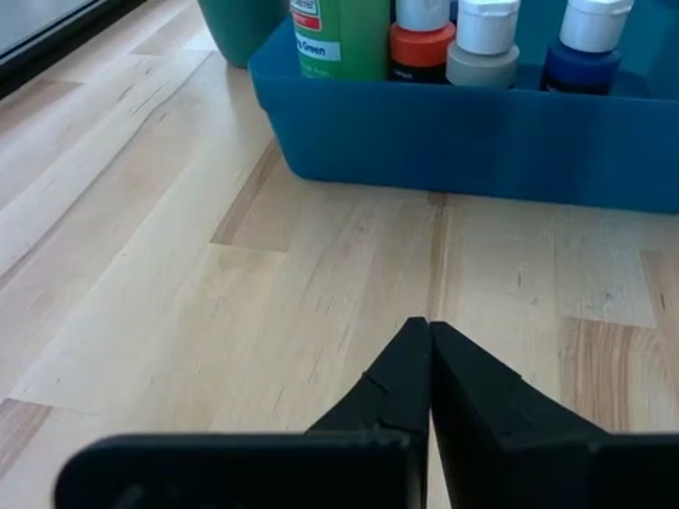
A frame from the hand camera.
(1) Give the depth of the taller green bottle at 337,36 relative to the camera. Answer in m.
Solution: 0.214 metres.
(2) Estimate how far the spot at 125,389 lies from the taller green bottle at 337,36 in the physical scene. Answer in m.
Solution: 0.181 metres.
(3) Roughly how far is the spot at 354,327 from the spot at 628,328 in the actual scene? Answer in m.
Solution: 0.121 metres.
